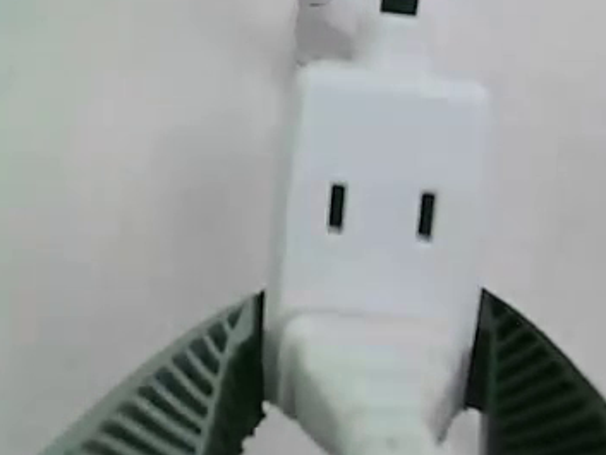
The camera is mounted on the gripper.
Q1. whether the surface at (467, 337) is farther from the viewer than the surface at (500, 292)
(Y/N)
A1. N

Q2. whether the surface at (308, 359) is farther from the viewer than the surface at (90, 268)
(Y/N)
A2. N

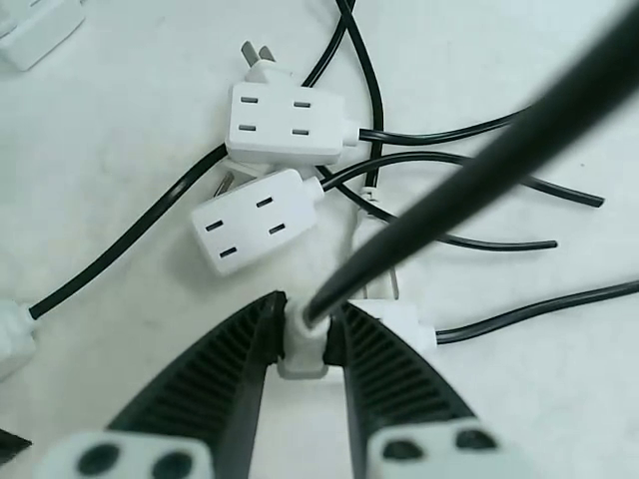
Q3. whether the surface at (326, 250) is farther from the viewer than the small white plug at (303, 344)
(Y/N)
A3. Y

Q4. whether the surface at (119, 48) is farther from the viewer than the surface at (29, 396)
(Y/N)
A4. Y

